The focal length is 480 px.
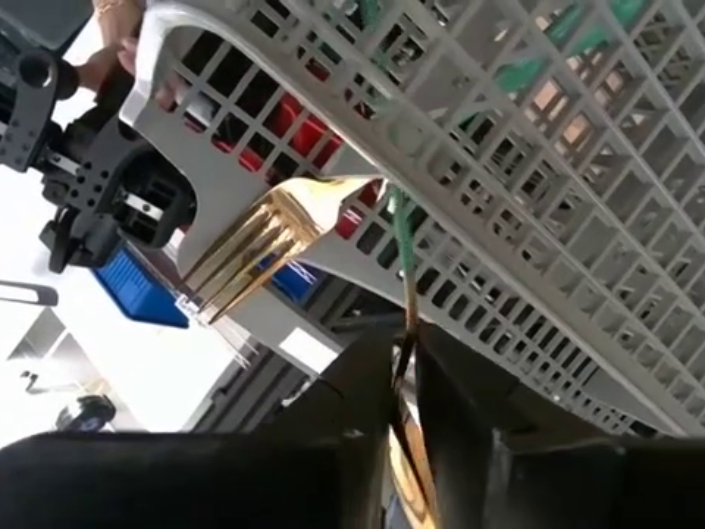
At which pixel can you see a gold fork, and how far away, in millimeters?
(275, 234), 169 millimeters

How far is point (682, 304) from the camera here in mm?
146

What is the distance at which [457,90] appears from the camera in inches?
4.01

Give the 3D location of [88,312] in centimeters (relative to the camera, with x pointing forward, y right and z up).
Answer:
(291.5, -161.8, -29.4)

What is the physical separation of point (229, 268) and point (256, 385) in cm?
26.3

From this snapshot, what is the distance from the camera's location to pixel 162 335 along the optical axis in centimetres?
295.4

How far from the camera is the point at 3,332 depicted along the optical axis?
9.722ft

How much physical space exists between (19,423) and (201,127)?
11.636 ft

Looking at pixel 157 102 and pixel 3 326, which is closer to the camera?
pixel 157 102

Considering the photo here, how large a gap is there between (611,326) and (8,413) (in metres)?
3.651

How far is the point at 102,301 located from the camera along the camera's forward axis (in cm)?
289.8

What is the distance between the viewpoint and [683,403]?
0.160 meters

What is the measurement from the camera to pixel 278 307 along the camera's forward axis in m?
0.186

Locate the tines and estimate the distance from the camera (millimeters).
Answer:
[237,265], 173 millimeters

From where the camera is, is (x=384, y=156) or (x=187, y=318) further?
(x=187, y=318)

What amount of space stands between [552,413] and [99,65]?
0.395 meters

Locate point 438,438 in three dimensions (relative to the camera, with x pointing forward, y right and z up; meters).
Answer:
(0.089, 0.016, -0.033)

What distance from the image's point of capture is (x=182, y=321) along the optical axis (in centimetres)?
252.5

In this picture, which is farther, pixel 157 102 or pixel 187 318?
pixel 187 318
